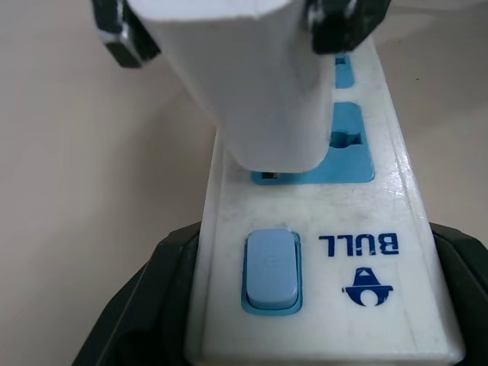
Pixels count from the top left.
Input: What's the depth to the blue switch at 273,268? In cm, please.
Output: 7.5
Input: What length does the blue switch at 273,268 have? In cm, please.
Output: 1.8
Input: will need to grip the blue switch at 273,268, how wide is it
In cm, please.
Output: 1.2
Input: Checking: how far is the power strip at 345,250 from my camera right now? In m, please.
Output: 0.079
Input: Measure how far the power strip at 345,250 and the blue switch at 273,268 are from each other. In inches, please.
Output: 0.7
